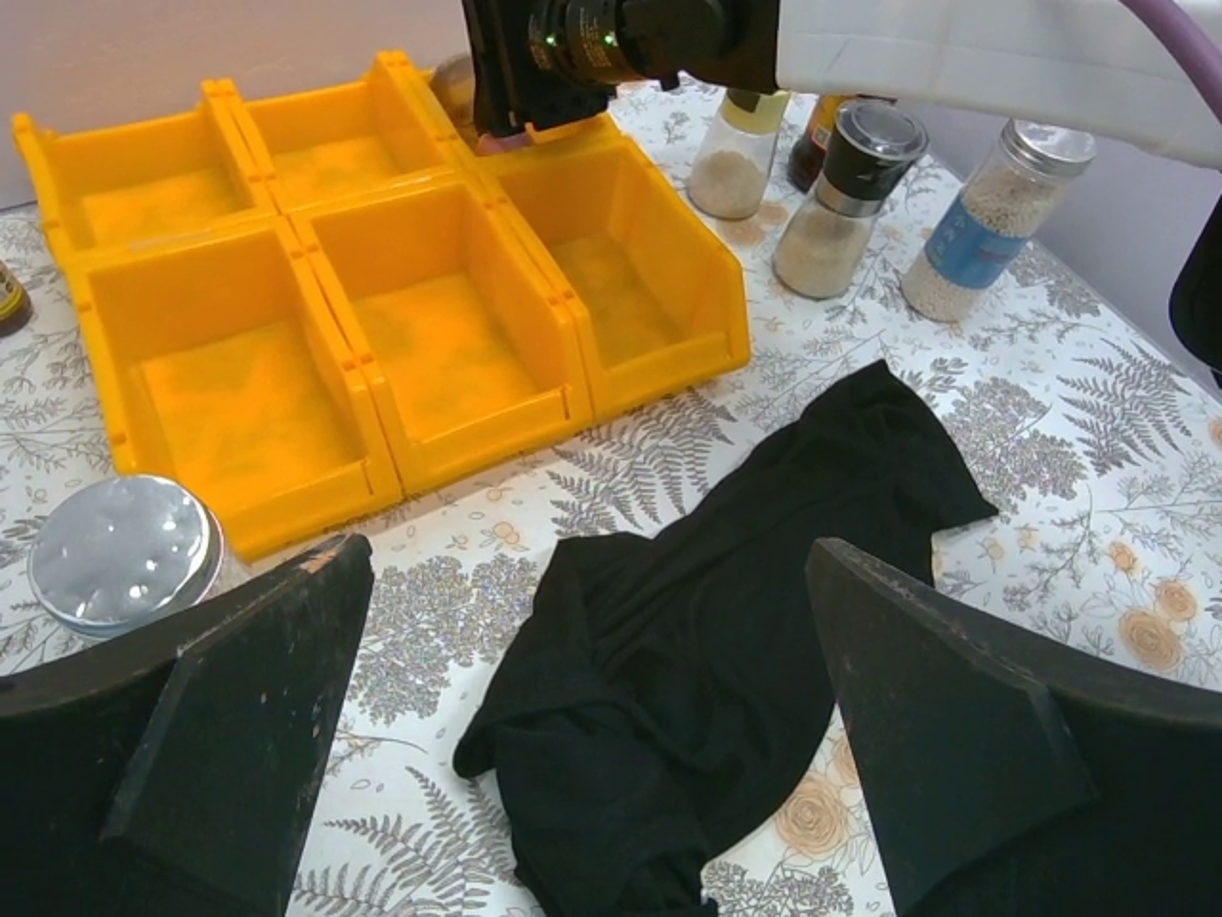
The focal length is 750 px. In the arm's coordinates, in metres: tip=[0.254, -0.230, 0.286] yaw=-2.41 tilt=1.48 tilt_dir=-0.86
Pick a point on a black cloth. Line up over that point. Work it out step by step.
Black cloth: pixel (655, 715)
Going straight down, the gripper lands at: (510, 789)
Error right in the image ~ 0.069 m
Error up in the image ~ 0.038 m
Image right, in the arm's axes = (cos(yaw), sin(yaw)) = (cos(-2.41), sin(-2.41)) = (-0.744, -0.668)
Image up, in the arm's axes = (-sin(yaw), cos(yaw)) = (0.668, -0.744)
Move = error right * image right + error up * image up = 0.069 * (-0.744, -0.668) + 0.038 * (0.668, -0.744) = (-0.026, -0.074) m
New position = tip + move = (0.254, -0.230) + (-0.026, -0.074) = (0.228, -0.304) m
Length of the move = sqrt((-0.026)**2 + (-0.074)**2) = 0.078 m
Lined up before moving (within 0.02 m)? 0.078 >= 0.02, so no
